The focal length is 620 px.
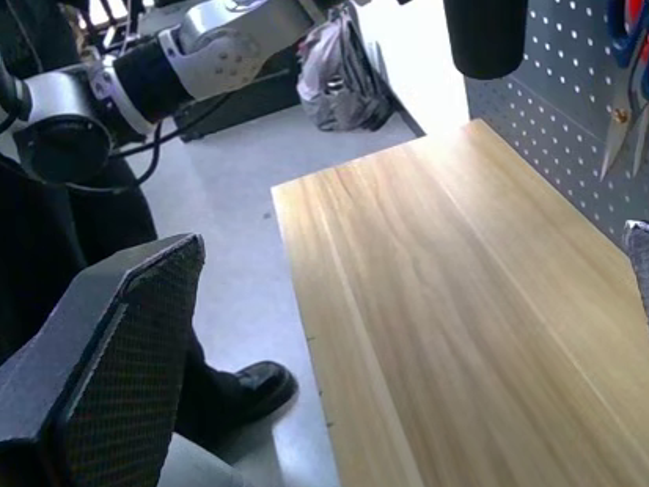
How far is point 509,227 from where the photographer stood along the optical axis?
58.7cm

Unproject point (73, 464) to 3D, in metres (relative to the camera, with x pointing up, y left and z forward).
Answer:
(-0.022, 0.025, 0.063)

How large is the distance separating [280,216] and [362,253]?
0.465 feet

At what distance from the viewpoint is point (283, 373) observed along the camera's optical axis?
1.34 metres

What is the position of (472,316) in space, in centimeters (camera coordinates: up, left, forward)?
(-5.9, -12.1, 50.6)

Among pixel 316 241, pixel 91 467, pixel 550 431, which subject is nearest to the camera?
pixel 91 467

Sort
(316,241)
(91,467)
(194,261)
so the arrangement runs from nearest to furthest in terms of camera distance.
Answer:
1. (91,467)
2. (194,261)
3. (316,241)

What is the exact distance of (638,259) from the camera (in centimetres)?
9.8

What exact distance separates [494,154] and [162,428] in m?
0.67

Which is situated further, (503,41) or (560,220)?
(560,220)

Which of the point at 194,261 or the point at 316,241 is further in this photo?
the point at 316,241

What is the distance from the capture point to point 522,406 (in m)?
0.42

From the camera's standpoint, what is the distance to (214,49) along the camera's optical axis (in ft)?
1.41

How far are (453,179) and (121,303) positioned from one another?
632 mm

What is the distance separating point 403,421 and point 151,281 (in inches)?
15.32

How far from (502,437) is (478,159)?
373mm

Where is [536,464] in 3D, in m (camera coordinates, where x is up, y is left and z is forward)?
(-0.138, -0.133, 0.389)

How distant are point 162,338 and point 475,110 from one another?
76.0 centimetres

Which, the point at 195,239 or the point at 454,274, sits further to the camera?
the point at 454,274

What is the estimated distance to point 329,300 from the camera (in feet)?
1.87

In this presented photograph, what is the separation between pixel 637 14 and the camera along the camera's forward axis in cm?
30.6

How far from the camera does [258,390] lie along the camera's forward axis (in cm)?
129.8

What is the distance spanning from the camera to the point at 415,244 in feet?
1.98
